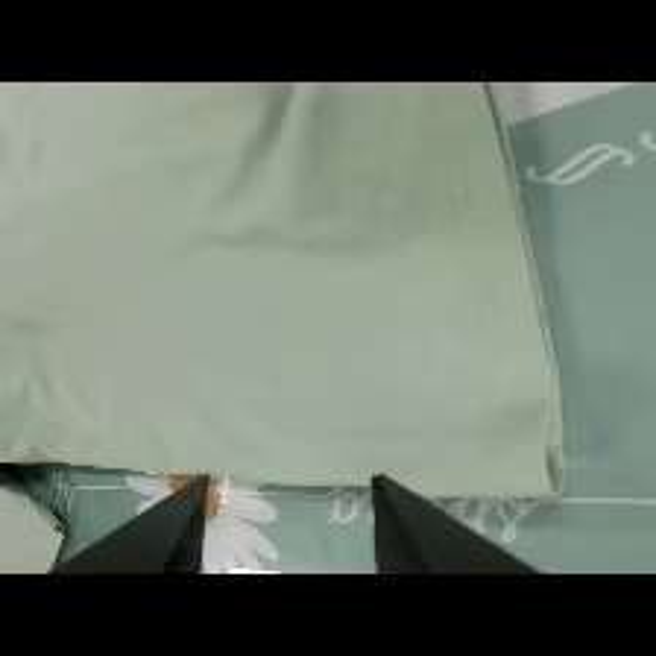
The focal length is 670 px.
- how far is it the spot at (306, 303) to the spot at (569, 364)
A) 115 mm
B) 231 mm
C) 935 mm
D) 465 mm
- A) 115 mm
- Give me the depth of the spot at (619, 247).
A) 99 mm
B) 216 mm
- B) 216 mm
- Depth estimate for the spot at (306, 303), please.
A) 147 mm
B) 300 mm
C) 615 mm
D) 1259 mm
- B) 300 mm
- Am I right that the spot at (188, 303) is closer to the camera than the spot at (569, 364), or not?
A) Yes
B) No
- B) No
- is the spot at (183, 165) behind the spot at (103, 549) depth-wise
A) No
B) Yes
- B) Yes
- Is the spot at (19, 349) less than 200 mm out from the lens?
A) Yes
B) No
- B) No
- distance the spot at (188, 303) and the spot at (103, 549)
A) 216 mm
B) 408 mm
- A) 216 mm
